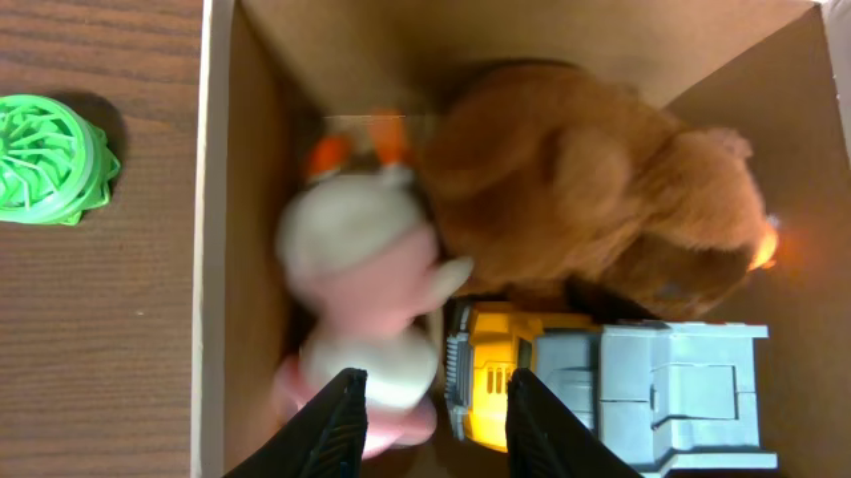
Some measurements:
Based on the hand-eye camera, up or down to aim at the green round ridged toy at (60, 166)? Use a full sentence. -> As shown by the wrist cam, the gripper reaches the green round ridged toy at (60, 166) in aim by moving up.
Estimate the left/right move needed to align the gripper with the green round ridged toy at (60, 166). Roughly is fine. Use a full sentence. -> The arm's lateral step to align the jaws with the green round ridged toy at (60, 166) is 145 mm left.
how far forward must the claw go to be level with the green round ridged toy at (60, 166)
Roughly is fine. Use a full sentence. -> Along where the gripper points, the separation between its tips and the green round ridged toy at (60, 166) is 94 mm.
